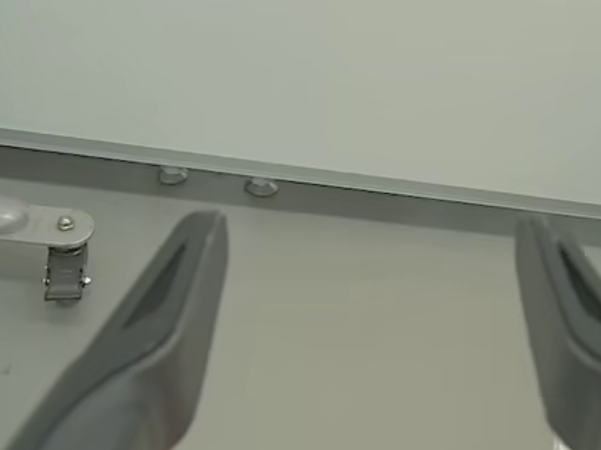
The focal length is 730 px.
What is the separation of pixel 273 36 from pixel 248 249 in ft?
0.76

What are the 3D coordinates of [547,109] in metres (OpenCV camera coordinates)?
(0.253, -0.118, 0.711)

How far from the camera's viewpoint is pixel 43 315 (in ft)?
2.20

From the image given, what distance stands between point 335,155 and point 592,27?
0.28m

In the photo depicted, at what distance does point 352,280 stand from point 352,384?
0.13 m

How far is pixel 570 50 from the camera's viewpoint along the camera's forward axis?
669 millimetres

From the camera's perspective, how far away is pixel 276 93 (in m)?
0.70

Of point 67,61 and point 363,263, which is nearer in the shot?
point 67,61

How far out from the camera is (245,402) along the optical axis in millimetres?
632

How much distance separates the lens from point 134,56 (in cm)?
67.1

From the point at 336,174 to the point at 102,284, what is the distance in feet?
0.86

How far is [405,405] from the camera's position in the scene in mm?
653

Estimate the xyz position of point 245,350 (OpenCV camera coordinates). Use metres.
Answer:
(-0.049, 0.116, 0.672)

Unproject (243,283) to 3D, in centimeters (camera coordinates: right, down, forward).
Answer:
(-5.5, 5.8, 73.3)

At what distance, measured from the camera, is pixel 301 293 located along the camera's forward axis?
73.6cm

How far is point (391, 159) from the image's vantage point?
75.3 cm

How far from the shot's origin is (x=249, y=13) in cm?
64.3

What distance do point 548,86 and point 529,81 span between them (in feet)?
0.07

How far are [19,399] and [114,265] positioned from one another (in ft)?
0.54
